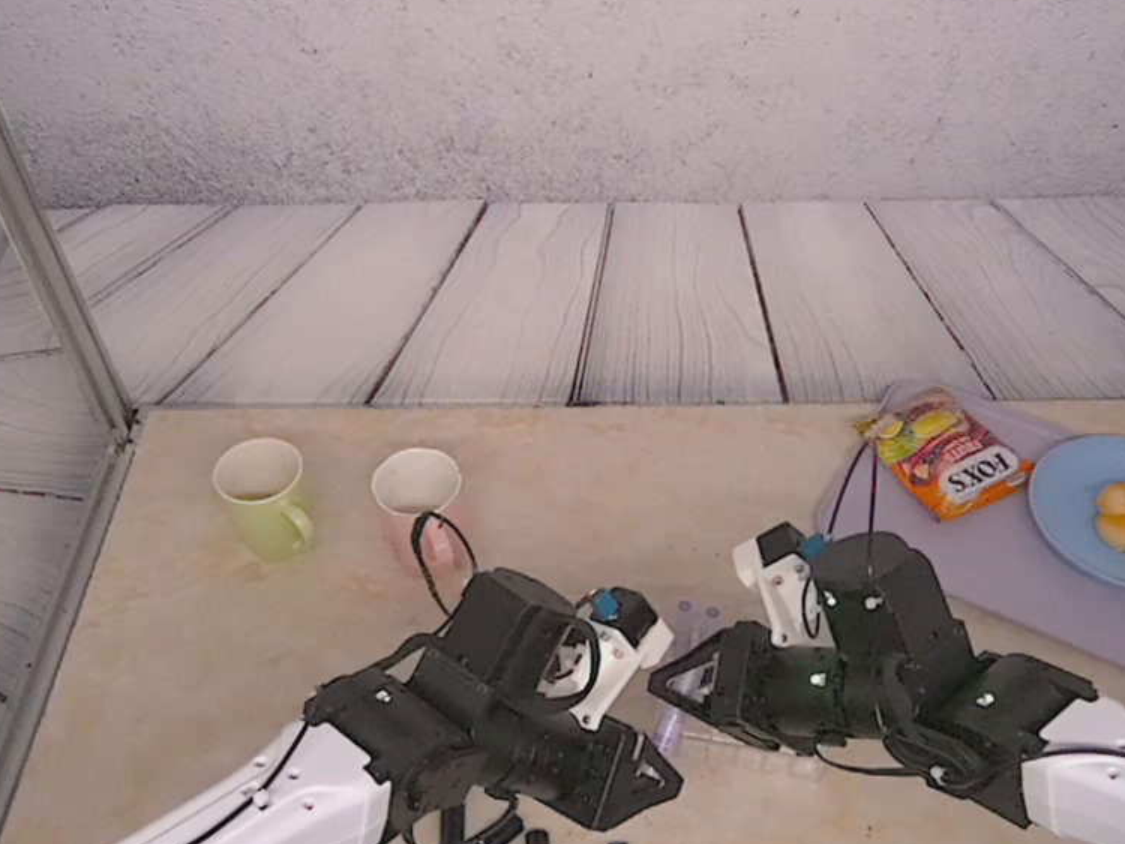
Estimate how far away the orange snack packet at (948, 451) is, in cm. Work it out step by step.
Edges: (901, 399), (995, 503)
Real size ≈ 14.5 cm
Size in the image = √((995 - 901)² + (503 - 399)²) = 140 px
Focal length ≈ 1130 px
Depth = focal length · real size / size in the image = 1130 · 14.5 / 140 = 117.0 cm
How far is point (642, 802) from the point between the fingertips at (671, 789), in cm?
4.3
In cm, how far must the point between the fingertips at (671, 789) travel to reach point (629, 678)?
10.6
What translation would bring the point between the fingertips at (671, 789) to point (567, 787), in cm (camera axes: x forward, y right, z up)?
-8.1, -7.0, 2.2
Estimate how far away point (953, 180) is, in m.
1.058
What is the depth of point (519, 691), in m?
0.652
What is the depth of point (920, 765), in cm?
61.8
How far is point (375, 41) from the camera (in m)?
0.957
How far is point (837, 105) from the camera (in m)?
1.005
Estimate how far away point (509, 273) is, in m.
1.135
